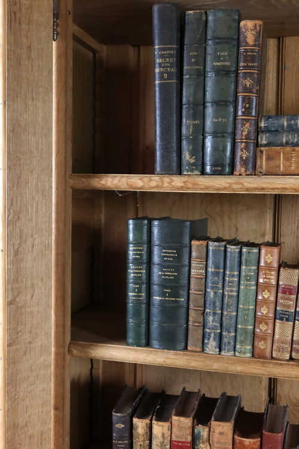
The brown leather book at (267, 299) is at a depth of 1.36 m.
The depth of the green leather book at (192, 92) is 1.36 m.
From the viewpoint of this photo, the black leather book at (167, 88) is 1.36 m away.
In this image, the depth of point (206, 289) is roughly 1.39 m.
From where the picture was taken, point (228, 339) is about 1.38 m away.
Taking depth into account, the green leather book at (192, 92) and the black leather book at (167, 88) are 0.05 m apart.
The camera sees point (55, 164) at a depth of 1.39 m.
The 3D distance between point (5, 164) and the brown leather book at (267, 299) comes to 0.52 m.
